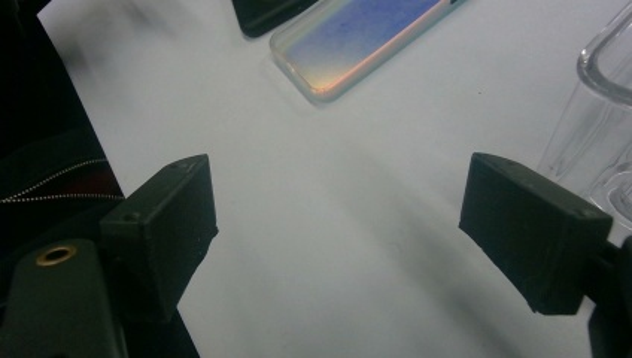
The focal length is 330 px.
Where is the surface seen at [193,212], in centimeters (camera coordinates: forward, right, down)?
(8.3, -3.1, 0.9)

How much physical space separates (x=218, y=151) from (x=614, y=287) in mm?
193

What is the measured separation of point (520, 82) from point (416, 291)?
0.111 meters

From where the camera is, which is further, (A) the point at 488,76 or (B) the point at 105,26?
(B) the point at 105,26

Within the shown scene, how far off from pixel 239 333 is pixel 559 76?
0.629 feet

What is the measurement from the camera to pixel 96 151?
268 millimetres

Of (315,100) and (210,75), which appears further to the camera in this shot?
(210,75)

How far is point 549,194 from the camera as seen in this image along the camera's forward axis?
0.240 ft

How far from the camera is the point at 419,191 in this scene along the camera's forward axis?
0.493 ft

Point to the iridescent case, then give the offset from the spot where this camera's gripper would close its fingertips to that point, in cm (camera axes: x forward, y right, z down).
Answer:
(358, 45), offset (9.2, 1.8, -9.1)

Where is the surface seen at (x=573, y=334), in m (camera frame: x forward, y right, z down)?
(0.109, 0.088, 0.053)

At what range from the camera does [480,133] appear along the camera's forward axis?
152mm

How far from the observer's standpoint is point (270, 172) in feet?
0.610

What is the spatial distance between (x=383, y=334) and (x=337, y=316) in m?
0.021

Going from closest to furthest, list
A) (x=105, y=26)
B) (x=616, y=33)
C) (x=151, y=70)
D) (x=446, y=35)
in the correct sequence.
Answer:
(x=616, y=33), (x=446, y=35), (x=151, y=70), (x=105, y=26)

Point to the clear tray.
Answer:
(596, 126)

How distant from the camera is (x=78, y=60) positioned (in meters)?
0.338

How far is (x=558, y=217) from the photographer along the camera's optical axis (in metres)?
0.068

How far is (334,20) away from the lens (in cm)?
22.3
